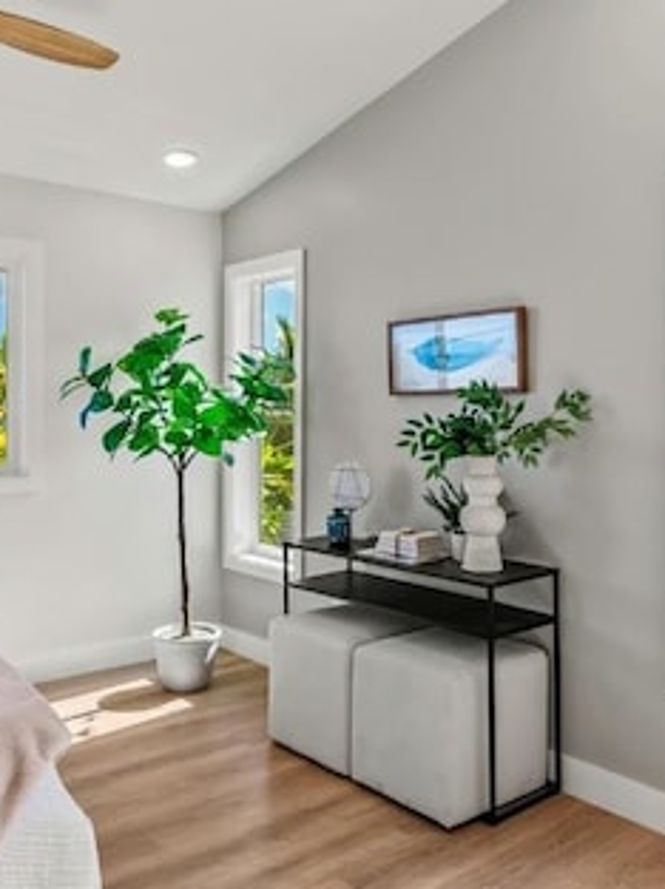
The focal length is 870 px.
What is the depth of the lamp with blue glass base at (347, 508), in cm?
365.7
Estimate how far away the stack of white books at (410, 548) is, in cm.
327.1
